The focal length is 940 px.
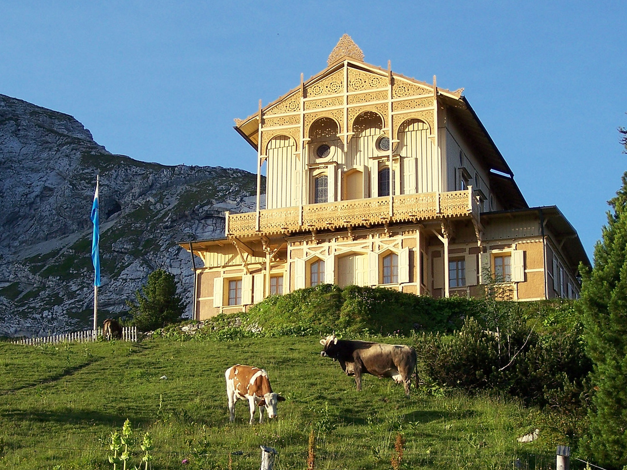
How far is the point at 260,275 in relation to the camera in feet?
153

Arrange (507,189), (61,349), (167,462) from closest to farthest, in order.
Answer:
(167,462) → (61,349) → (507,189)

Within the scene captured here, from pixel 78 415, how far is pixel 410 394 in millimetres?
7981

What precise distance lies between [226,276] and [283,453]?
31.1 meters

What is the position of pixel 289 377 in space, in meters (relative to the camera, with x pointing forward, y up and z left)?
(25.42, -3.82, 0.64)

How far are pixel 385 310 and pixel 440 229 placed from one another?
24.4 ft

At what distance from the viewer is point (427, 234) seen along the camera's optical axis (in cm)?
4309

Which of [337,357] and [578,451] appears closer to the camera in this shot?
[578,451]

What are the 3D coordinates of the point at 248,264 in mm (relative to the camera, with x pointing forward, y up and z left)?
(46746, -1475, 3202)

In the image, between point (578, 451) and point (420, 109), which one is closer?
point (578, 451)

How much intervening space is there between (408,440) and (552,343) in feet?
23.8

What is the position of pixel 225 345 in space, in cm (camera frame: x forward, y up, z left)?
(3293, -385, 307)

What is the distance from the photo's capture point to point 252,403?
20.4m

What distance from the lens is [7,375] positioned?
26.4m

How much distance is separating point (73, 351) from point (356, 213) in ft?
51.0

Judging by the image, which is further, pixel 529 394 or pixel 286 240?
pixel 286 240

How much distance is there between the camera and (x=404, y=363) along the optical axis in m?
24.0

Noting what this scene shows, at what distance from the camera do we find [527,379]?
23641mm

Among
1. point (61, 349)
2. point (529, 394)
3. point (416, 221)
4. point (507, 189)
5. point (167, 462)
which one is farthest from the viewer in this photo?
point (507, 189)

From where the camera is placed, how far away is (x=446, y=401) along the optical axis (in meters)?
22.5

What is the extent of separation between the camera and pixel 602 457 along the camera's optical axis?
17609mm

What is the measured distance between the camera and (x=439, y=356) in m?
24.7

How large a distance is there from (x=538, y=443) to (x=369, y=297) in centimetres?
1832
